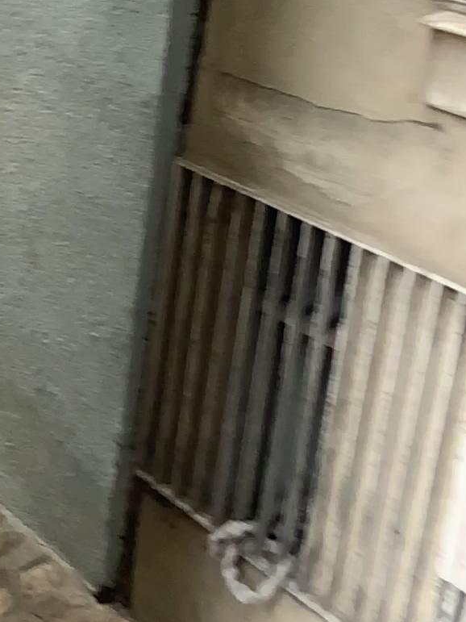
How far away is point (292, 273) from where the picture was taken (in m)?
2.06

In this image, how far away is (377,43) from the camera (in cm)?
187

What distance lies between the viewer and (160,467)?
2.43 m

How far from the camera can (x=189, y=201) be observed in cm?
221

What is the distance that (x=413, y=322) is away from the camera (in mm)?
1906

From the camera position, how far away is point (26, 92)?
2.55 meters

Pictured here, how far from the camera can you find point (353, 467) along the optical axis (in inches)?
80.7

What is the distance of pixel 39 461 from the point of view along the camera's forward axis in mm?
2687

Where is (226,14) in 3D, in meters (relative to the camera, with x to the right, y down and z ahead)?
(-0.01, -0.49, 2.09)

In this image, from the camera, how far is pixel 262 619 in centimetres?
225
